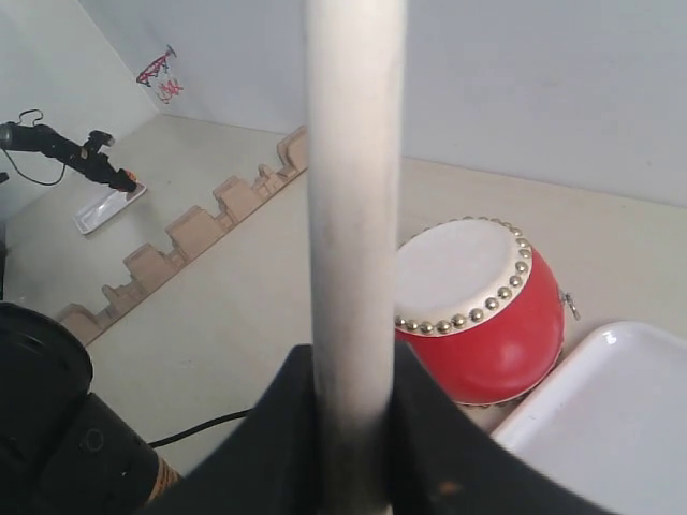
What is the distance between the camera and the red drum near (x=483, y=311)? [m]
0.353 m

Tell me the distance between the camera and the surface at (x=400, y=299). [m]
0.391 m

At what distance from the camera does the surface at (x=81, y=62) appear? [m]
1.648 m

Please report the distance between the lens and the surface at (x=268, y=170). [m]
0.910 m

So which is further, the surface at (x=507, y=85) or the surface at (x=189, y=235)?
the surface at (x=189, y=235)

